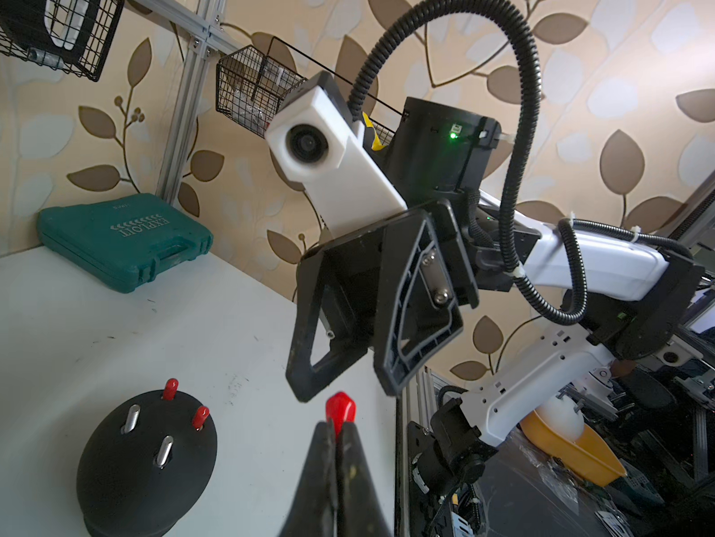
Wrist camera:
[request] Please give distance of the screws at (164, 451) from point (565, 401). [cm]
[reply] 87.1 centimetres.
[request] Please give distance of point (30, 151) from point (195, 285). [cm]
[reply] 31.0 centimetres.
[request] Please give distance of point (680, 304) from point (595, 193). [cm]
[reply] 34.8 centimetres.
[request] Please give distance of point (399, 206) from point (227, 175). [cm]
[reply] 67.2 centimetres.
